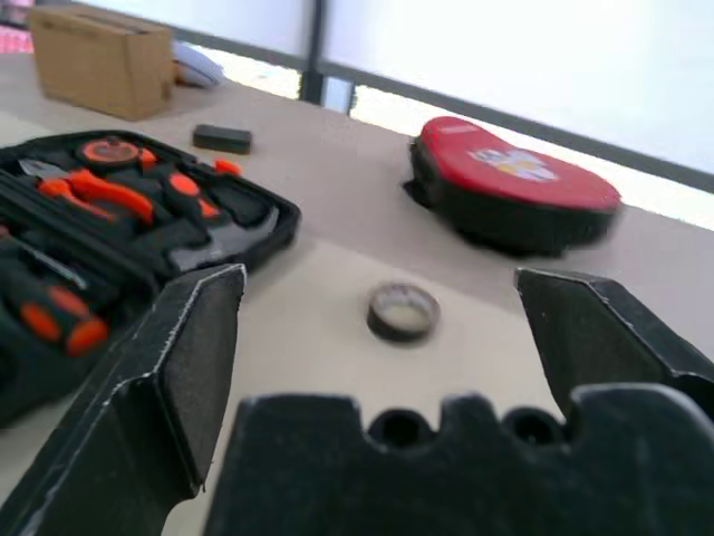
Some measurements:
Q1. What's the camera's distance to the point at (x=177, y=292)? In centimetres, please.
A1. 7.5

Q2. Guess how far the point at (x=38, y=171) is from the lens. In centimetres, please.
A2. 35.8

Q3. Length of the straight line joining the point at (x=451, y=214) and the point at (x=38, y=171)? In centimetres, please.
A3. 35.9

